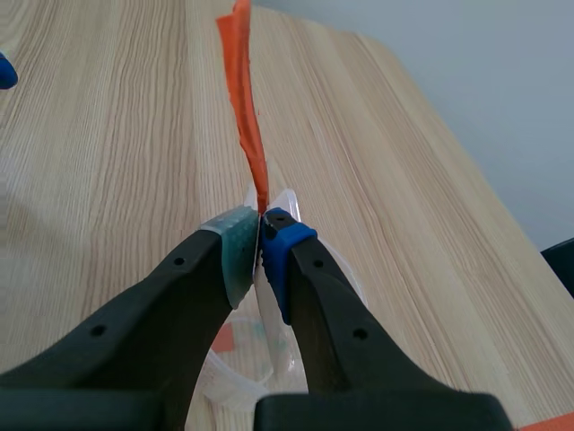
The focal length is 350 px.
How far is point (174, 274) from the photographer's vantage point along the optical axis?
0.267ft

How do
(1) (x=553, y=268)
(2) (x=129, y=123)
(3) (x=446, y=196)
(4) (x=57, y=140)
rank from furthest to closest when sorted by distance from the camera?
(1) (x=553, y=268) → (3) (x=446, y=196) → (2) (x=129, y=123) → (4) (x=57, y=140)

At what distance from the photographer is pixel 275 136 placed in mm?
390

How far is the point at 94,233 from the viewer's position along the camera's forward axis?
25.3 cm

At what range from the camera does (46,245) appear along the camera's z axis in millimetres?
237

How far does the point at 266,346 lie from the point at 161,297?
182mm

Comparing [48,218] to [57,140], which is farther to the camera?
[57,140]

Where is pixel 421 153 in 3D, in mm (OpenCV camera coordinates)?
(171, -81, 467)

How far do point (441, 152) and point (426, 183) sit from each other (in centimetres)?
9.0

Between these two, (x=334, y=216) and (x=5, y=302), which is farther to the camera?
(x=334, y=216)

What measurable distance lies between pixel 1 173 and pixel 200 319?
26.2 centimetres

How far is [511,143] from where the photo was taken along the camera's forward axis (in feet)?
2.027

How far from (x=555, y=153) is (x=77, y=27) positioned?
0.713 m

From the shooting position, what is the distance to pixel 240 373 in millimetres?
225

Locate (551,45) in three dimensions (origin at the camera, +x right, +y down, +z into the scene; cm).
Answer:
(40.4, -26.3, 54.1)

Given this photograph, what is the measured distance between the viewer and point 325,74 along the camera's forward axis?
1.695ft

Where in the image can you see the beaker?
(273, 364)

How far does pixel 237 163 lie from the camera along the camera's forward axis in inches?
13.51
